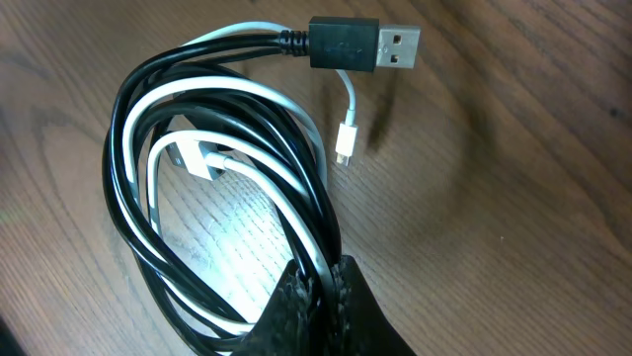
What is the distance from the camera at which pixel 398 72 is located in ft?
0.629

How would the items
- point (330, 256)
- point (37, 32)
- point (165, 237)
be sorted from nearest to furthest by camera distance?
point (330, 256)
point (165, 237)
point (37, 32)

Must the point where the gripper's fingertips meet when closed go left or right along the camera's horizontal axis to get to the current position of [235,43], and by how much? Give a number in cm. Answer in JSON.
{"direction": "left", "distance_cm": 2.5}

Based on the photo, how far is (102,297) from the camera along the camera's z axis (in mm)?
257

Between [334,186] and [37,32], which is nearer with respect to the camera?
[334,186]

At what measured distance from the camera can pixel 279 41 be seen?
0.319ft

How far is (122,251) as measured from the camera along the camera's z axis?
250mm

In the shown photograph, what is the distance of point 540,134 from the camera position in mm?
172

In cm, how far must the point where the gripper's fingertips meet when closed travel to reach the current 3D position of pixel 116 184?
7.5

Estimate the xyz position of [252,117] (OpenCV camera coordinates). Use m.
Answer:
(-0.018, -0.017, 0.093)

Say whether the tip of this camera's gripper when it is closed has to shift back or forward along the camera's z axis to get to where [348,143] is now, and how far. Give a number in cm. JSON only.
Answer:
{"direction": "forward", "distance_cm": 7.4}

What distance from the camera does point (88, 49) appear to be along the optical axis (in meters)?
0.257

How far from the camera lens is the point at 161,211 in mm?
240

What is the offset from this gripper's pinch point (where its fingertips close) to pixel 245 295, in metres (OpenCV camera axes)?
(-0.047, 0.047, 0.127)

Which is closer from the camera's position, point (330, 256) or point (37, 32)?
point (330, 256)

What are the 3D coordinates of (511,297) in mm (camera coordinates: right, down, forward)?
(110, 67, 177)

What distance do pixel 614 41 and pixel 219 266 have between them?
0.265 meters

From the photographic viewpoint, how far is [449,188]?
0.607ft

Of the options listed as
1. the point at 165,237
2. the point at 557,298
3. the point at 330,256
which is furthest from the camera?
the point at 165,237

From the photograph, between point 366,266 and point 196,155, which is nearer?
point 196,155

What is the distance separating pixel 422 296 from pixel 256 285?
108 mm

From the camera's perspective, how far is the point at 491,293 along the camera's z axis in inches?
7.08

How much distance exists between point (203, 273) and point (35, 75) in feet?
0.750

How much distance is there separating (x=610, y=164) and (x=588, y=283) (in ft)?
0.207

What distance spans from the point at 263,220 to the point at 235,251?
1.23 inches

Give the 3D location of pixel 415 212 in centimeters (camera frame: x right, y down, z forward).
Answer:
(6.1, 2.1, 19.0)

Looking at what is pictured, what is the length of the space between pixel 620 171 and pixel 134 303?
0.325m
